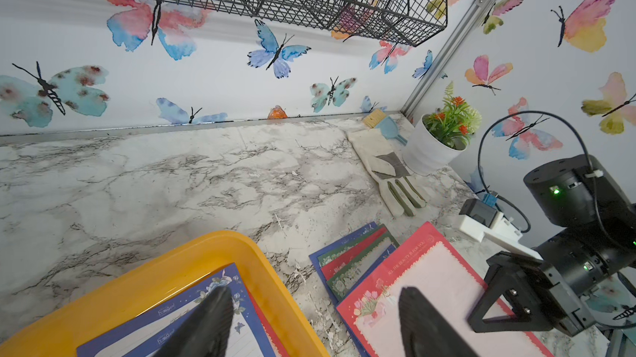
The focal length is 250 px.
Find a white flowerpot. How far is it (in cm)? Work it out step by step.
Pixel: (427, 154)
Edge pixels: (412, 133), (443, 166)
Apparent span = √((443 − 412)² + (166 − 133)²) = 45 px
Real span ≈ 11.1 cm
Distance from the camera = focal length × real span ÷ apparent span = 250 × 11.1 ÷ 45 = 61.7 cm
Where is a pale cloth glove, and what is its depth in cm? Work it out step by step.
Pixel: (405, 196)
Edge pixels: (358, 131), (415, 212)
Apparent span = √((415 − 358)² + (212 − 131)²) = 99 px
Real span ≈ 24.6 cm
Distance from the camera = focal length × real span ÷ apparent span = 250 × 24.6 ÷ 99 = 62.1 cm
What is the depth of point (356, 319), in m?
0.333
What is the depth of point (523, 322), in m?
0.273
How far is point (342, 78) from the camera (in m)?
0.658
